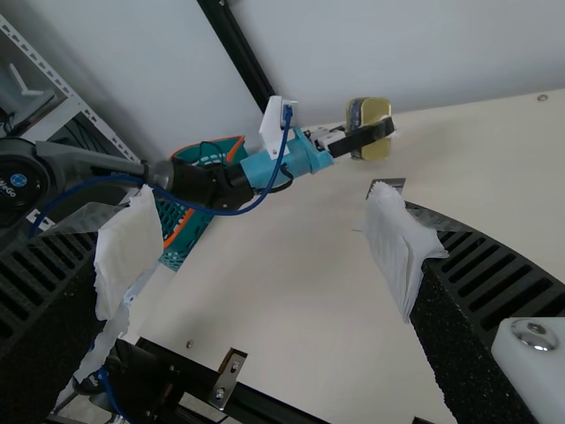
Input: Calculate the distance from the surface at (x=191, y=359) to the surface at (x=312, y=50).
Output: Approximately 66.6 cm.
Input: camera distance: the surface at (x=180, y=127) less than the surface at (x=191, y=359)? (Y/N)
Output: N
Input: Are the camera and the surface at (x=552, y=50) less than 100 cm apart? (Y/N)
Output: Y
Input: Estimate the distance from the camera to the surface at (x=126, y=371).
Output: Roughly 48.9 cm from the viewpoint.
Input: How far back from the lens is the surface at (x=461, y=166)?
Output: Roughly 56.6 cm.
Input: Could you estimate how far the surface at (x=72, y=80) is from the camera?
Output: About 128.5 cm from the camera.
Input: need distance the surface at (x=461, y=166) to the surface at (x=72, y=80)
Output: Approximately 136.3 cm.
